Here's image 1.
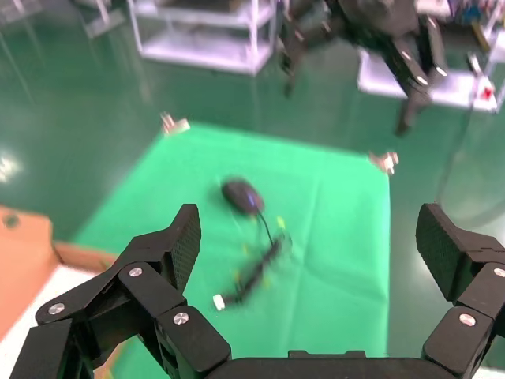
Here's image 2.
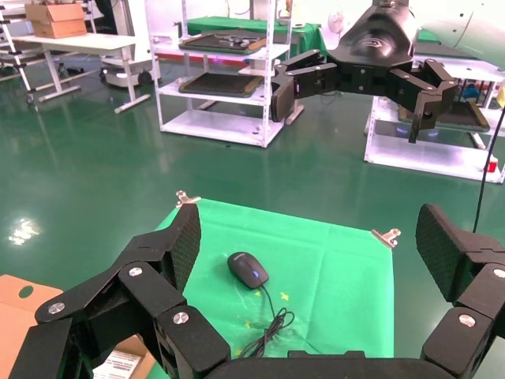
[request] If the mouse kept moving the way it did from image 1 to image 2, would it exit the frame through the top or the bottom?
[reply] the bottom
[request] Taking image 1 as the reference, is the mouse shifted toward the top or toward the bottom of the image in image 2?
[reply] toward the bottom
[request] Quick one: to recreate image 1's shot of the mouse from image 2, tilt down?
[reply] yes
